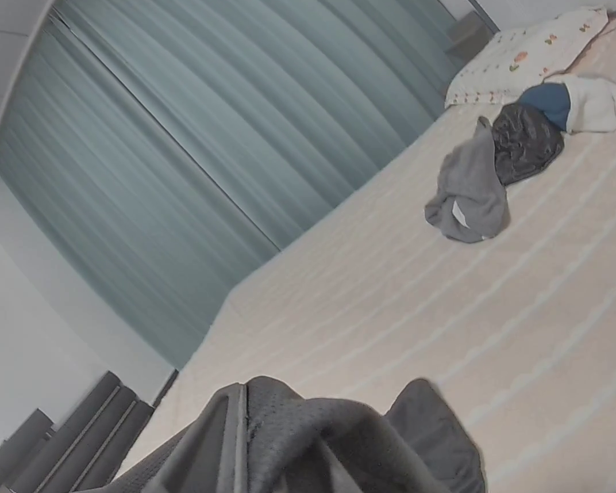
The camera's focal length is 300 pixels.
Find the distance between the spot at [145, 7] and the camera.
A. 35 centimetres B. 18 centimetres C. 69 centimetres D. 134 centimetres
D
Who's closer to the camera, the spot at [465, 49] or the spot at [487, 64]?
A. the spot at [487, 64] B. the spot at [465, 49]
A
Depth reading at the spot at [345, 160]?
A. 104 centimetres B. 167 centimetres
B
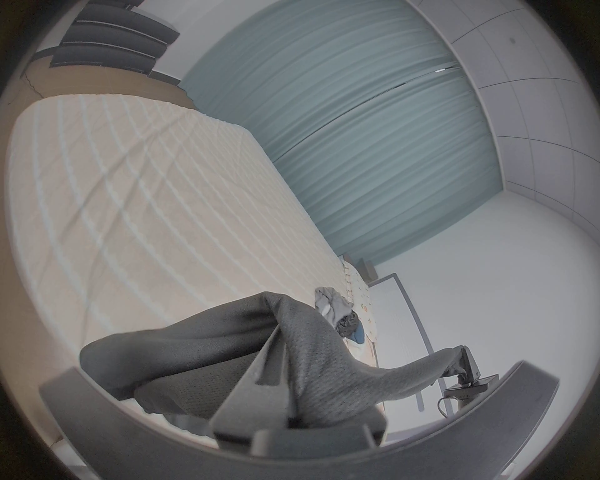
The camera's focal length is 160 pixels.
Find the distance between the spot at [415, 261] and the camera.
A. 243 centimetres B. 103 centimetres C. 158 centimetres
C
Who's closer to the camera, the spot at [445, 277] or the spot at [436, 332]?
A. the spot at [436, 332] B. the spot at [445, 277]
A
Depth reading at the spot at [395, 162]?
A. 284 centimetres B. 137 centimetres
B
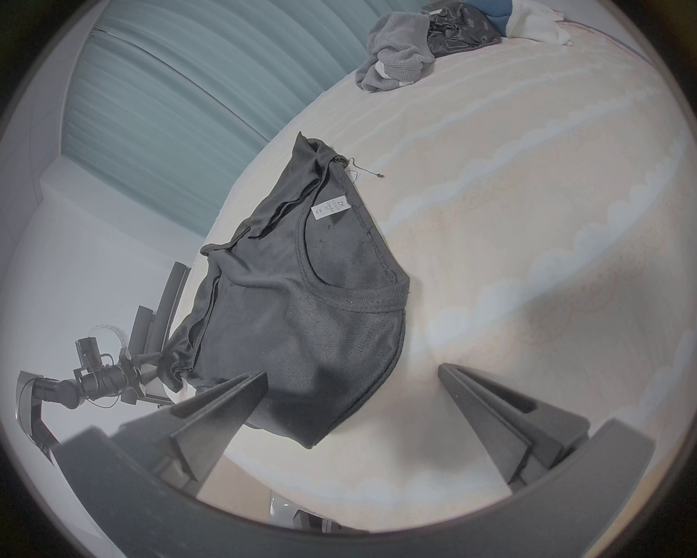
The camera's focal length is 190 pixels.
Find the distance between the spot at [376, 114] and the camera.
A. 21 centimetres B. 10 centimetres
A
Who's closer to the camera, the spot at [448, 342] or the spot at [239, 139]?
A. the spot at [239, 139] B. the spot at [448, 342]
B
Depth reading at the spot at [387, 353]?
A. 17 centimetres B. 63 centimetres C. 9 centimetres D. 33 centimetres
C
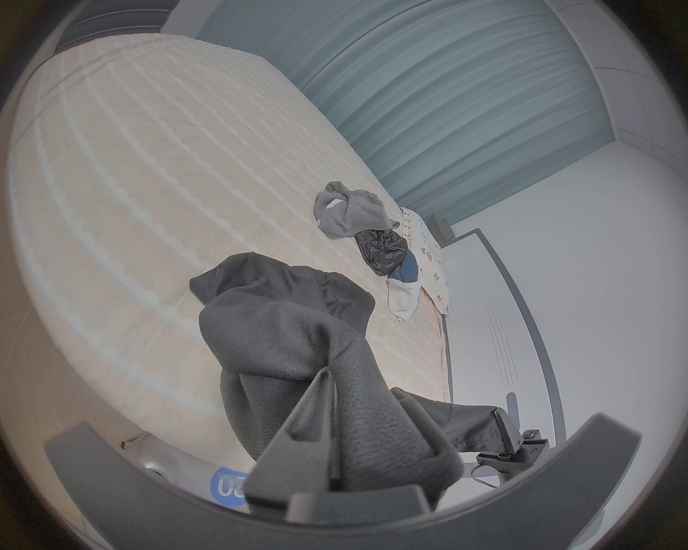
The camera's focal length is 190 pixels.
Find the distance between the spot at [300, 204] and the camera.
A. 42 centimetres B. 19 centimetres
A
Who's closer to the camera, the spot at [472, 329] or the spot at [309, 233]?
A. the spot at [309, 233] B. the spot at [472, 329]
A
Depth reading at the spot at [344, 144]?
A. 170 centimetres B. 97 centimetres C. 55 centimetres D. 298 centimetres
B
